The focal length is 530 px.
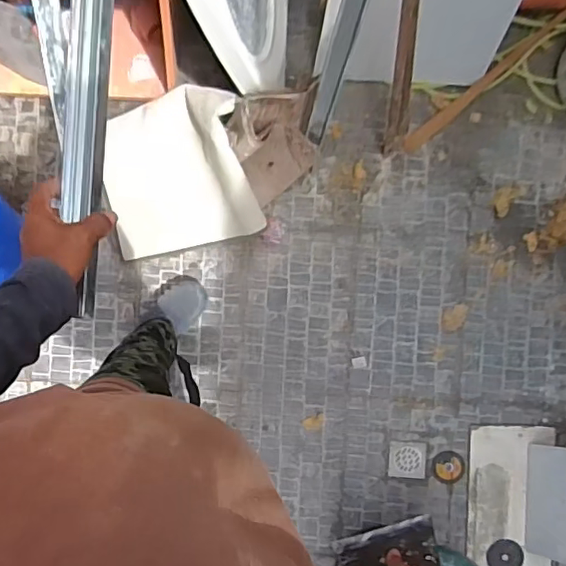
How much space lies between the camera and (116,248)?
1.585m

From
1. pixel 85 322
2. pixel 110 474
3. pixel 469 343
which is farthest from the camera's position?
pixel 469 343

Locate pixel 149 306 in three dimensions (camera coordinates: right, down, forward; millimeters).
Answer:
(-404, 75, 1554)

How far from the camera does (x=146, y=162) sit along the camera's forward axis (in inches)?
62.21

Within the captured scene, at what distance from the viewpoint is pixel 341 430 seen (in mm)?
1614

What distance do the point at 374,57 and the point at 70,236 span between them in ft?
3.394

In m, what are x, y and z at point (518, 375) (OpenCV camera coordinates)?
(0.696, 0.307, 1.759)

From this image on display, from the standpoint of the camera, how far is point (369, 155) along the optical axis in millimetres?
1803

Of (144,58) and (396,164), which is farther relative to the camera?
(396,164)

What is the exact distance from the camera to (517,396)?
1747 mm

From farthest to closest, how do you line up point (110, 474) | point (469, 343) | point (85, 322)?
point (469, 343), point (85, 322), point (110, 474)

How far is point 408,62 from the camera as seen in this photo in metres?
1.484

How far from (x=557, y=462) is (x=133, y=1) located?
176.9 cm

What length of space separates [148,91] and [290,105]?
1.454ft

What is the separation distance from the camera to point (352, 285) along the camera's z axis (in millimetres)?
1705

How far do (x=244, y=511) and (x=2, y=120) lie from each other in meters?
1.726

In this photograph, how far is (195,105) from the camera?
155.3cm

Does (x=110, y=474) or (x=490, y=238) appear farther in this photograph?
(x=490, y=238)

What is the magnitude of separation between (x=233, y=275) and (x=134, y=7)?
2.534 ft

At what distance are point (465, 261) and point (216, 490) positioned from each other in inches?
63.39

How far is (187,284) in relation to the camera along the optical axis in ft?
5.102

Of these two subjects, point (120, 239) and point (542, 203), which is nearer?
point (120, 239)

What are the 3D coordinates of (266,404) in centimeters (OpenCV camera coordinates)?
(-5.7, 37.3, 158.1)
